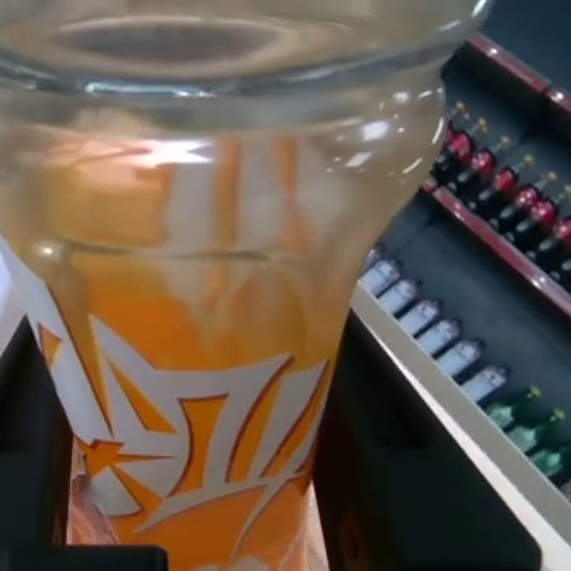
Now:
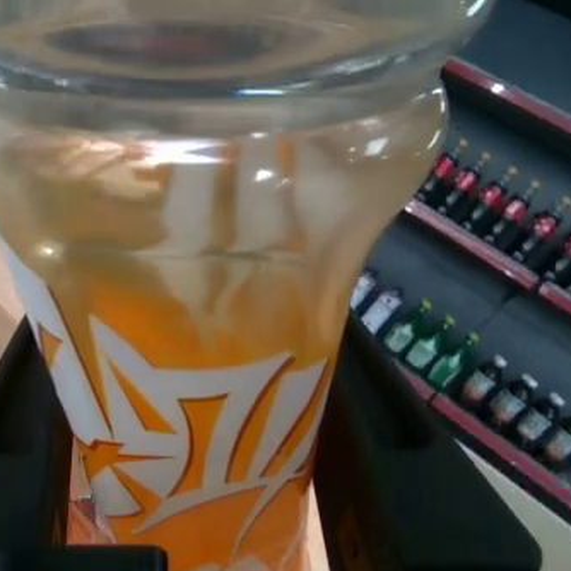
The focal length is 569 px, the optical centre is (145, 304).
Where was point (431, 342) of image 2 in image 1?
[532, 432]
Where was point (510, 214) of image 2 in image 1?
out of view
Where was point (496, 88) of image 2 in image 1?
out of view
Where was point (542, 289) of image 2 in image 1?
out of view
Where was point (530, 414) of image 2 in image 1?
out of view
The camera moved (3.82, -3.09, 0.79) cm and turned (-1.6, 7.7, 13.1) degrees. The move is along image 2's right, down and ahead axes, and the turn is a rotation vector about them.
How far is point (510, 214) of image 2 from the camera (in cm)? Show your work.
In image 1: out of view, so can't triangulate
Estimated depth: about 148.9 cm
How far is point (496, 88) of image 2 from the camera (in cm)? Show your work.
In image 1: out of view, so can't triangulate
Estimated depth: about 144.5 cm
